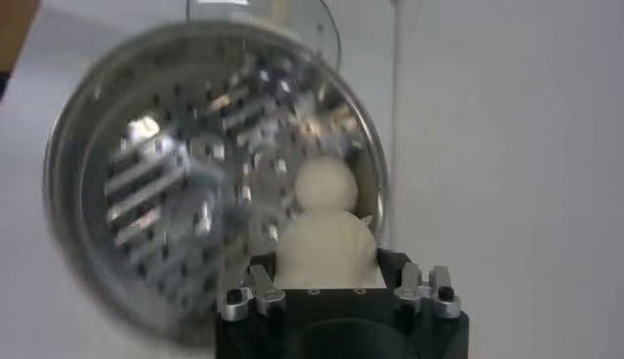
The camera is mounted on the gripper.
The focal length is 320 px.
Operator: is the spot at pixel (575, 44) further away than 30 inches from cam
(yes/no)
Robot: no
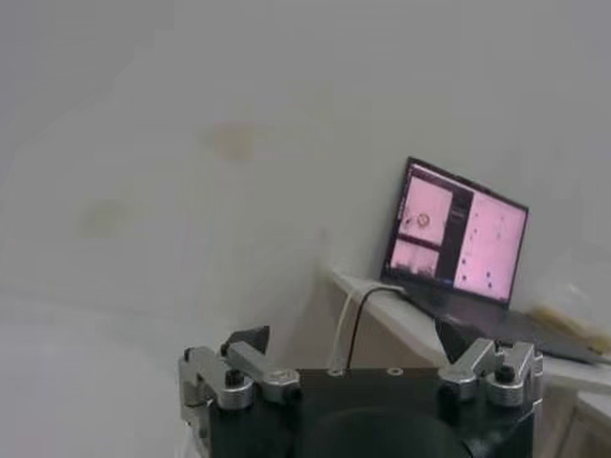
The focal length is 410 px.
Operator: is the spot at pixel (18, 204) further away than 10 inches from cam
(yes/no)
Robot: yes
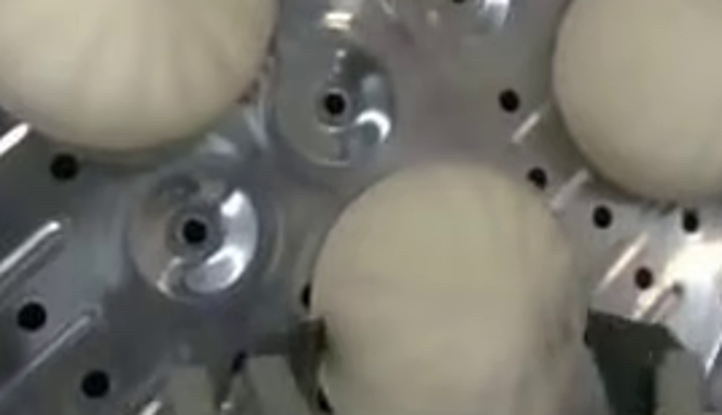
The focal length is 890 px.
Operator: is the spot at pixel (383, 117) further away than 20 inches from cam
(yes/no)
Robot: no
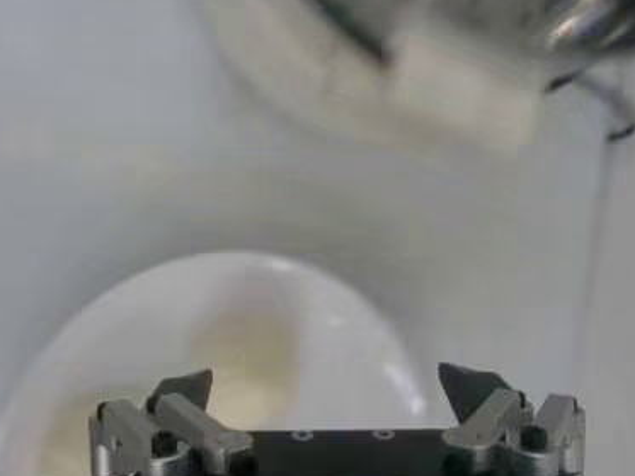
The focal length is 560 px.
Operator: is the spot at pixel (256, 293) further away than 20 inches from cam
(yes/no)
Robot: no
